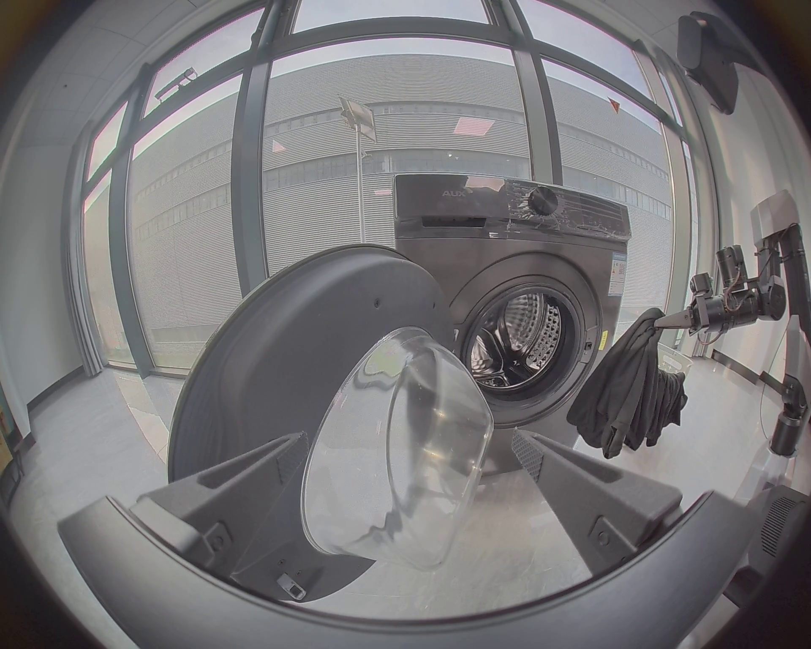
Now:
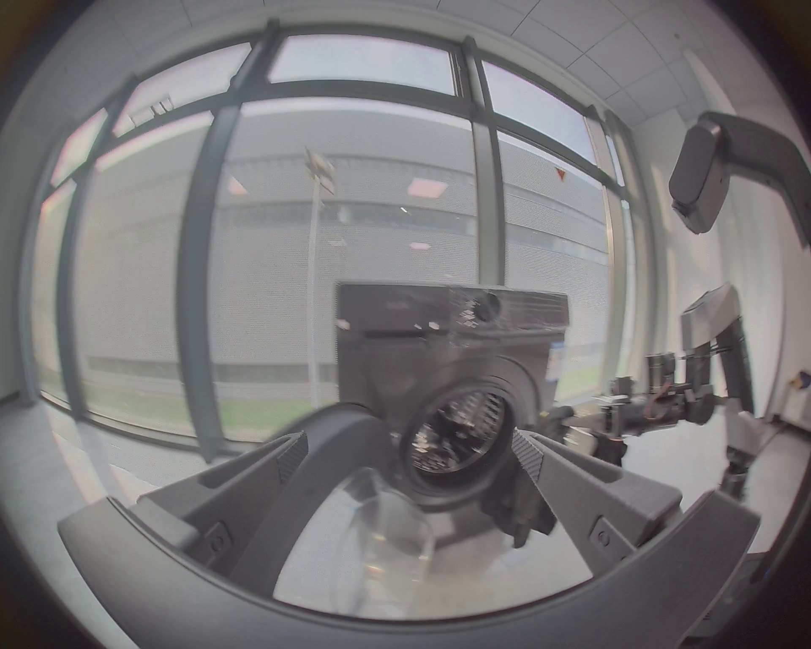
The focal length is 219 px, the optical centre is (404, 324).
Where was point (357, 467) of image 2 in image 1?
[421, 323]
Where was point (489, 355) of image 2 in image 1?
[548, 253]
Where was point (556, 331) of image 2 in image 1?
[617, 239]
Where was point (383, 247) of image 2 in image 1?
hidden
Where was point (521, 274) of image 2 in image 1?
hidden
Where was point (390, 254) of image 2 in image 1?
hidden
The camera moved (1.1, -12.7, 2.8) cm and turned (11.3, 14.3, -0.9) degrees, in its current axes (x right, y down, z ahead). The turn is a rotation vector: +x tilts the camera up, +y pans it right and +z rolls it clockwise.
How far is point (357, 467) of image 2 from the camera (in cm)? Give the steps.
Match in image 1: (421, 323)
Lens distortion: too large to triangulate
Depth ~ 24.3 cm
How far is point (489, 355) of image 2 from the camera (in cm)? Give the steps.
Match in image 1: (548, 253)
Lens distortion: too large to triangulate
Depth ~ 45.8 cm
